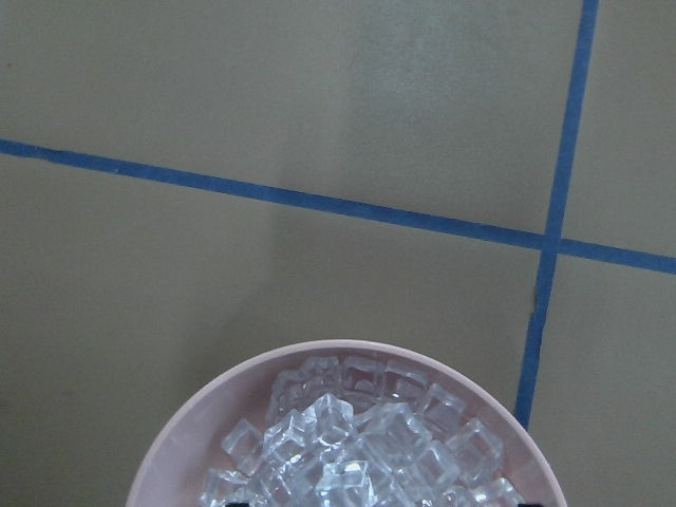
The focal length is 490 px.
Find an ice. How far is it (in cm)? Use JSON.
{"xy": [243, 443], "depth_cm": 27.9}
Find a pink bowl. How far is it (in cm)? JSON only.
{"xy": [170, 475], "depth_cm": 24.3}
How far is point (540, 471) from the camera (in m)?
0.213
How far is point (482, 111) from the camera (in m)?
0.318
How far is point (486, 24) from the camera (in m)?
0.321
